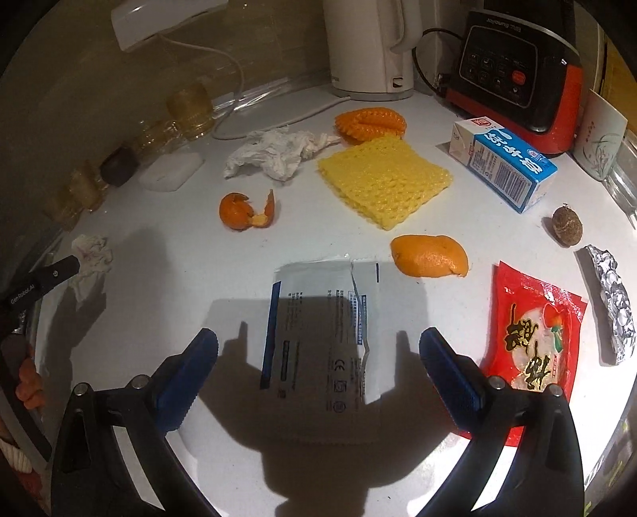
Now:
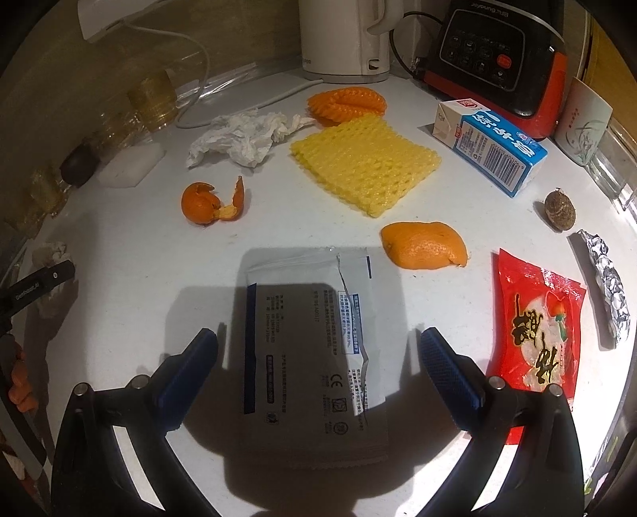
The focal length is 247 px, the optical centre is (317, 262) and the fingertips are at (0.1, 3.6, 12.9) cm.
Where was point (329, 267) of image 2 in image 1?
[343, 270]
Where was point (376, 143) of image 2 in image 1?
[393, 162]
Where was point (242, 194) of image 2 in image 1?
[273, 205]
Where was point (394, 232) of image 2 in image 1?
[402, 243]
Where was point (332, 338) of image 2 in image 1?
[340, 329]
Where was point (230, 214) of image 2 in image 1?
[262, 222]
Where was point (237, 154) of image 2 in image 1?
[269, 168]
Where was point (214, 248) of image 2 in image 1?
[247, 251]
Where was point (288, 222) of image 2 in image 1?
[311, 231]
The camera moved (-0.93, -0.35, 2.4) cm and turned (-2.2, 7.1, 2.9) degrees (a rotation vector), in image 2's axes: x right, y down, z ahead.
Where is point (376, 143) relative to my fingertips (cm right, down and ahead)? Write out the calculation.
Same point in image 1: (393, 162)
Lens distortion: too large to triangulate
Estimated depth ≈ 17.7 cm
Right of the camera ≈ 4.7 cm
Down from the camera ≈ -9.5 cm
Offset = (right, down, depth) - fingertips = (4.7, -9.5, 17.7) - (0.1, 3.6, 12.9) = (4.6, -13.1, 4.8) cm
Between the fingers? no
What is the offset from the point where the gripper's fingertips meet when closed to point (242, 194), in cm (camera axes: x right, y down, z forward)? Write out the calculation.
Same point in image 1: (273, 205)
Lens distortion: small
Corrected for the turn = (273, 205) rotated by (2.2, -7.1, -2.9) degrees = (237, 196)
Shift in x = 237 - 242 = -5 px, too small to triangulate
Estimated depth ≈ 15.2 cm
Right of the camera ≈ -4.9 cm
Down from the camera ≈ -4.5 cm
Offset = (right, down, depth) - fingertips = (-4.9, -4.5, 15.2) - (0.1, 3.6, 12.9) = (-5.0, -8.1, 2.3) cm
Between the fingers? no
